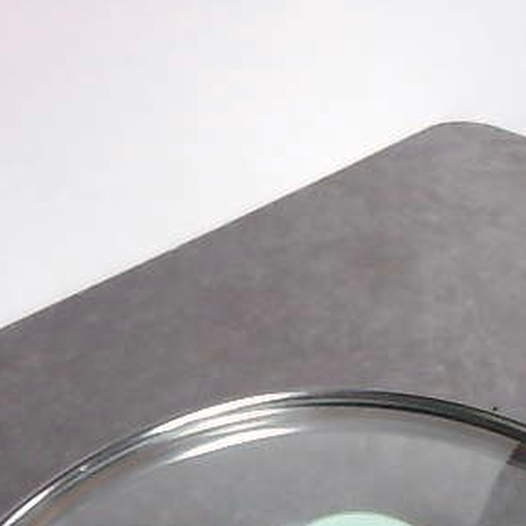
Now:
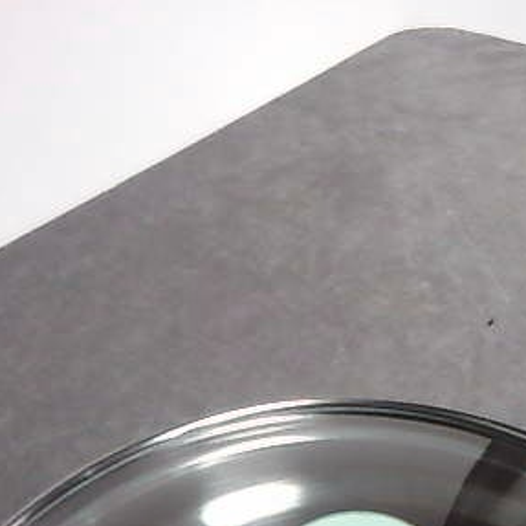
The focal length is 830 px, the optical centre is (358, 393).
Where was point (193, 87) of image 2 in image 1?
[254, 165]
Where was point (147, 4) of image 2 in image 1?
[225, 95]
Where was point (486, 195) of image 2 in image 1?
[503, 290]
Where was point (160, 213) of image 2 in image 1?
[215, 276]
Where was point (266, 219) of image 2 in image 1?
[308, 291]
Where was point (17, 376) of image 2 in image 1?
[84, 414]
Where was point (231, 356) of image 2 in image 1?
hidden
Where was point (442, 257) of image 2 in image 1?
[459, 344]
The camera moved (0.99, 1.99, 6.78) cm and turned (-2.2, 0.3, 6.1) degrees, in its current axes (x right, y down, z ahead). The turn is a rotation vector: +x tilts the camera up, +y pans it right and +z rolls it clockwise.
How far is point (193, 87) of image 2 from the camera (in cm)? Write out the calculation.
Same point in image 1: (254, 165)
Lens distortion: small
With the camera's turn undone = (254, 165) rotated by (2.2, -0.3, -6.1) degrees = (223, 143)
Disparity in y = 143 - 87 = 56 px
Pixels from centre = 143 - 393 = -250 px
Depth = (focal length · move down - pixels from centre · move ahead) / disparity = (830 · 1.99 - (-250) · 6.78) / 56 = (1651.7 - (-1695)) / 56 = 3346.7 / 56 = 59.8 cm
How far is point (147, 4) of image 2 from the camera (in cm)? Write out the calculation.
Same point in image 1: (225, 95)
Lens distortion: small
With the camera's turn undone = (225, 95) rotated by (2.2, -0.3, -6.1) degrees = (185, 75)
Disparity in y = 75 - 4 = 71 px
Pixels from centre = 75 - 393 = -318 px
Depth = (focal length · move down - pixels from centre · move ahead) / disparity = (830 · 1.99 - (-318) · 6.78) / 71 = (1651.7 - (-2156.04)) / 71 = 3807.74 / 71 = 53.6 cm
